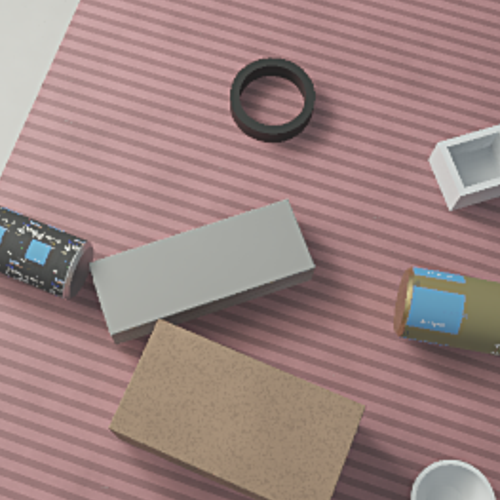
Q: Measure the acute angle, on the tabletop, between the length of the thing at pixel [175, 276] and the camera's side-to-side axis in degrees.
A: About 20°.
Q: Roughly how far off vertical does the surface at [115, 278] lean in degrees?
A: About 90°.
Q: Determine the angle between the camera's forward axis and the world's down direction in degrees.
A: About 19°.
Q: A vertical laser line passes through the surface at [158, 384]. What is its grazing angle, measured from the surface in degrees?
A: About 90°.
